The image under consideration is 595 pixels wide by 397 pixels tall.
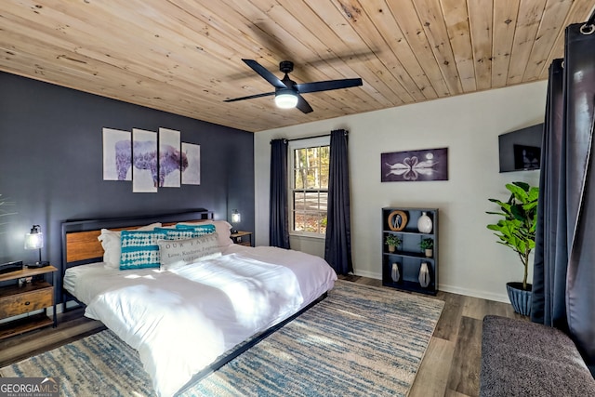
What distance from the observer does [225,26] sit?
6.82 ft

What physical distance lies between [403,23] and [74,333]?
4.02 meters

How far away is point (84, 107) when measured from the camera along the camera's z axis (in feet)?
11.0

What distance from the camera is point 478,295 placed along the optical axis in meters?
3.60

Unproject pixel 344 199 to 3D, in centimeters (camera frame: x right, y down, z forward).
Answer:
(77, 2, 453)

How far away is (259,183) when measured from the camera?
575 cm

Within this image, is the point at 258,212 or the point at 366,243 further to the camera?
the point at 258,212

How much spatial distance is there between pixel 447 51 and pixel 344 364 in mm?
2835

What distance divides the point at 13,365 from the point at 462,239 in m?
4.75

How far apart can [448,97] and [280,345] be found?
366 cm

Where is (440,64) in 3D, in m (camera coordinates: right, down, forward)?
(1.41, -1.32, 2.75)

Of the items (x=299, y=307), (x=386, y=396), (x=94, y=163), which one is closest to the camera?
(x=386, y=396)

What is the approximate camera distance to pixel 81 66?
270 cm

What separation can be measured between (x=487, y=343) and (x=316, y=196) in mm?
3763

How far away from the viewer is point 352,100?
12.5ft

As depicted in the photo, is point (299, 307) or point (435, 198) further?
point (435, 198)

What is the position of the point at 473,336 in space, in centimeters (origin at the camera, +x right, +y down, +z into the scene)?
(168, 131, 264)

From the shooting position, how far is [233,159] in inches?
209

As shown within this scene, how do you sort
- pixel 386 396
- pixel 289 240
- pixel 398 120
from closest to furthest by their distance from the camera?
pixel 386 396, pixel 398 120, pixel 289 240

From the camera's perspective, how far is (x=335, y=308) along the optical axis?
10.7 feet

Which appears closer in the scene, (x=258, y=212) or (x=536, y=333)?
(x=536, y=333)

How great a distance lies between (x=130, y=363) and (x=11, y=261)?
1.86 metres

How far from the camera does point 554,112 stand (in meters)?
1.73
